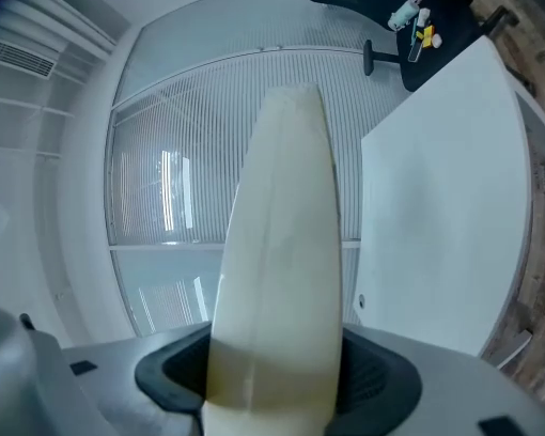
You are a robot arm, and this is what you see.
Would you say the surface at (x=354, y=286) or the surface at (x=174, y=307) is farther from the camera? The surface at (x=174, y=307), by depth.
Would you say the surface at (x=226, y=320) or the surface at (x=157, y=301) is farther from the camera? The surface at (x=157, y=301), by depth.
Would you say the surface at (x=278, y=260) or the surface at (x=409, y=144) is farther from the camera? The surface at (x=409, y=144), by depth.
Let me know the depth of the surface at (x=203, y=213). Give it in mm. I'd estimate 772 mm.
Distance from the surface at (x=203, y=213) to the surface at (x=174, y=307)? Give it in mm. Close to 640 mm.
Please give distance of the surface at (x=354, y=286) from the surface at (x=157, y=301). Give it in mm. Close to 1195 mm.
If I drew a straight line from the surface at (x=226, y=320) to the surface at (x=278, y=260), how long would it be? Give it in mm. Around 44 mm.
